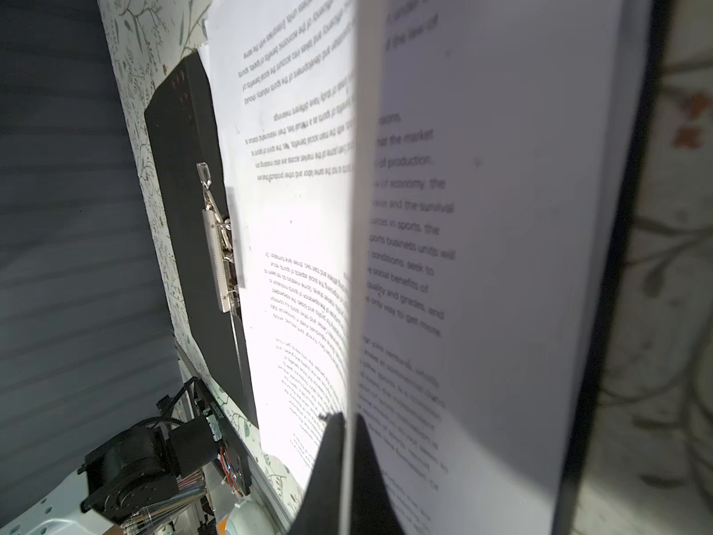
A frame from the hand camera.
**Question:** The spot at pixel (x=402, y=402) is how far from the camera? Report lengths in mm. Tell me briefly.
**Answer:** Its depth is about 126 millimeters.

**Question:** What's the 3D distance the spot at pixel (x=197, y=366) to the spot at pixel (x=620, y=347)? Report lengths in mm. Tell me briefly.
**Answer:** Straight line: 555 millimeters.

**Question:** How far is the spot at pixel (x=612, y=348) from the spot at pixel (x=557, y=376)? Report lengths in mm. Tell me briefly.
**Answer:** Approximately 14 millimeters.

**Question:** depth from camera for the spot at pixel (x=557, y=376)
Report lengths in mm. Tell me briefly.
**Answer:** Around 79 millimeters.

